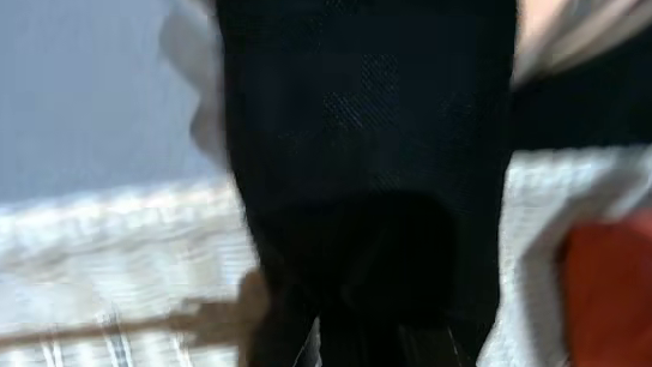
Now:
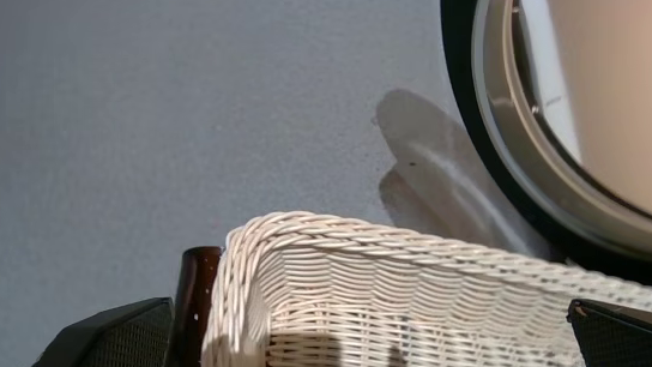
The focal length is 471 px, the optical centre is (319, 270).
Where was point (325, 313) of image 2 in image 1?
out of view
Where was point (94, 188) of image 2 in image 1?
out of view
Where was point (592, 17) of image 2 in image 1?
out of view
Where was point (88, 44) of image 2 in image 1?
out of view
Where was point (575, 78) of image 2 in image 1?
out of view
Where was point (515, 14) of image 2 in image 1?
out of view
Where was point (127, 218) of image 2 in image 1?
out of view
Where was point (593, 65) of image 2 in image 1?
out of view
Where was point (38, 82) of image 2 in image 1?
out of view
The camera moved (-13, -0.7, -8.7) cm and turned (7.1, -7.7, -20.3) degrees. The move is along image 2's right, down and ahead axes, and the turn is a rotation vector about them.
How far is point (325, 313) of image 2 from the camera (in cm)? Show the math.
Same point in image 1: out of view, so can't triangulate
Depth ≈ 26.0 cm
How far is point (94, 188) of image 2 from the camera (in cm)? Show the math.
Same point in image 1: out of view, so can't triangulate
Depth ≈ 65.8 cm
